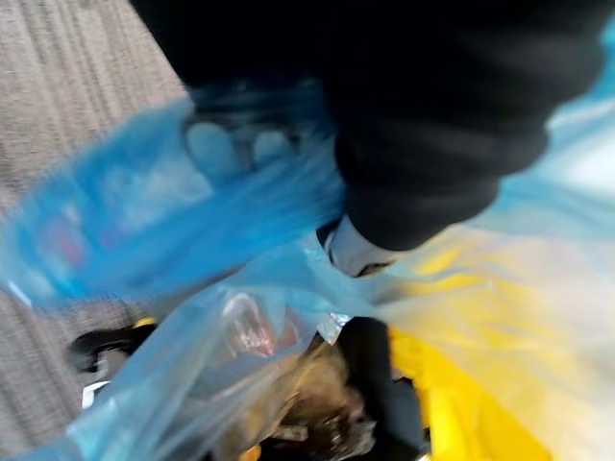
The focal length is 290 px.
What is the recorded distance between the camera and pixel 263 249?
5.48 inches

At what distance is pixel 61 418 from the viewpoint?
1.606 feet

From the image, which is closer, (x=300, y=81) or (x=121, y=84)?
(x=300, y=81)

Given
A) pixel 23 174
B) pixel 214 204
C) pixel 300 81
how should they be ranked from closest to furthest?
pixel 300 81, pixel 214 204, pixel 23 174

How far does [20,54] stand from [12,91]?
58 millimetres

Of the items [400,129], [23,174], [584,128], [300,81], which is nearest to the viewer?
[400,129]

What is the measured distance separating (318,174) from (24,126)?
1.815 feet

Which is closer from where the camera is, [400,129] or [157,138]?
[400,129]

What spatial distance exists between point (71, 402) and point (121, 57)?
59.8cm

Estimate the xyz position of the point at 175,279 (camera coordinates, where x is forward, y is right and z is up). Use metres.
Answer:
(0.149, -0.072, -0.021)

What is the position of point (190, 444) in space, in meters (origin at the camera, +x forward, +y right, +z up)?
(0.123, -0.053, -0.086)

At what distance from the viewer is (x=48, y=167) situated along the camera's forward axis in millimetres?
447

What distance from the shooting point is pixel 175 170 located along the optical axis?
13.0 centimetres

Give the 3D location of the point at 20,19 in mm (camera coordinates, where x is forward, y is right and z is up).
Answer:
(416, -437, 322)

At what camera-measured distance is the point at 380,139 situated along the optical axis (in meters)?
0.065

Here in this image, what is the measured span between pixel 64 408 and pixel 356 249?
655 millimetres

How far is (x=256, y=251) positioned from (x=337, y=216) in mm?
46

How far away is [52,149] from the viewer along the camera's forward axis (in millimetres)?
449

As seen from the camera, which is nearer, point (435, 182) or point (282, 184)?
point (435, 182)

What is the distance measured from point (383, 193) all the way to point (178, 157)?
3.81 inches

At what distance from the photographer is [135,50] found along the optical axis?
51.0cm

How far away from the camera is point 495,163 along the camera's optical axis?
65 mm

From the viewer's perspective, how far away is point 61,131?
0.454 m
